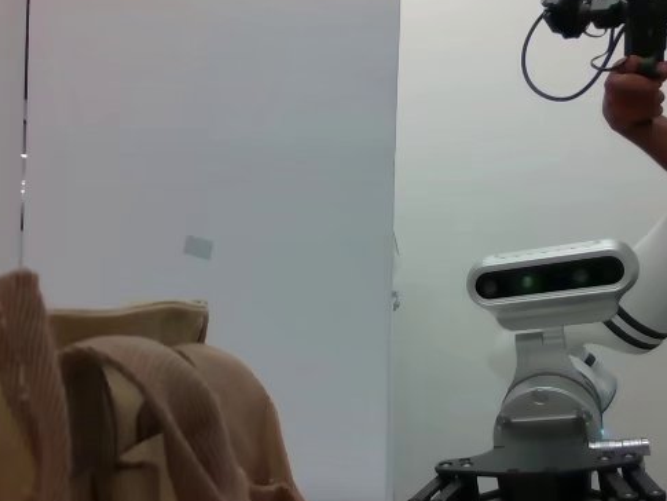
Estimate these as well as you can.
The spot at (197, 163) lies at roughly 91.0 centimetres from the camera.
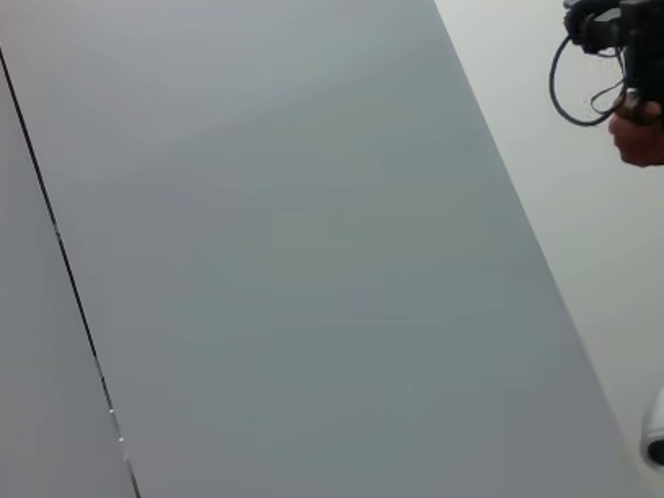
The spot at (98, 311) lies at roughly 94.1 centimetres from the camera.
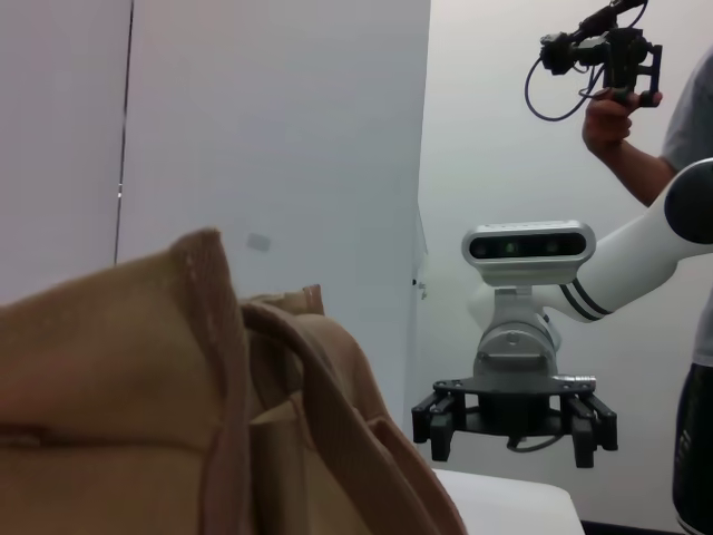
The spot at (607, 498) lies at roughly 210.4 centimetres from the camera.
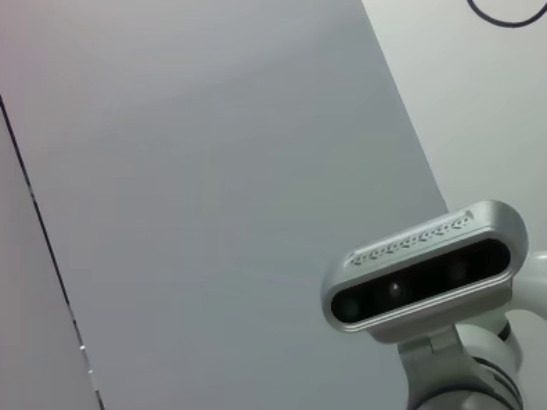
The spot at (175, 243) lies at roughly 90.1 centimetres from the camera.
